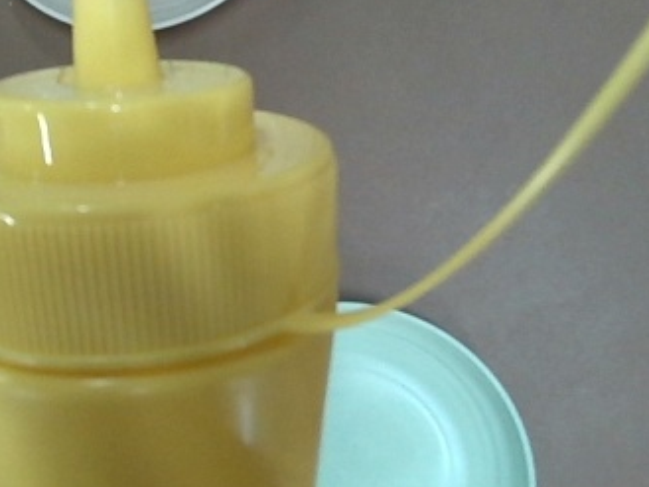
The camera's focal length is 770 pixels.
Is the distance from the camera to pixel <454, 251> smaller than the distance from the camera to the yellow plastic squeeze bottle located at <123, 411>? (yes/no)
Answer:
no
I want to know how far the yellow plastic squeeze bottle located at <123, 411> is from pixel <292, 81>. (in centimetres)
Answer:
approx 35.1cm
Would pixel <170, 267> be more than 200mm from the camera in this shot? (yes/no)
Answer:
no
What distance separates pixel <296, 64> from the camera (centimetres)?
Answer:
I'd estimate 43.3cm.
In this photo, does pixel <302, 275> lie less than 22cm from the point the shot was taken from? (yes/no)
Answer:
yes
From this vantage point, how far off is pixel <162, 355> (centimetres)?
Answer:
I'd say 10.1cm.
